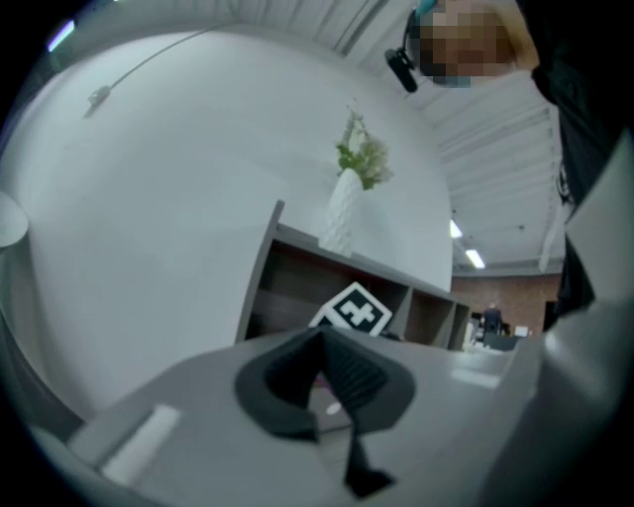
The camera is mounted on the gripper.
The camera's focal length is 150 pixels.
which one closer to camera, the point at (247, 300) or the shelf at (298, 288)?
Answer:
point at (247, 300)
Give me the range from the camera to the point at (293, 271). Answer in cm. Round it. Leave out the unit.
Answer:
33
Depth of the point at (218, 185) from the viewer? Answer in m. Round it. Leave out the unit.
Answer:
0.28
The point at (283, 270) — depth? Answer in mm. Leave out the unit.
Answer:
325
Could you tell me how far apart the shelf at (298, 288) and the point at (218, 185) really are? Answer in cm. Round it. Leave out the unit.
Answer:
30
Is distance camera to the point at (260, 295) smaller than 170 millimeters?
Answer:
Nope
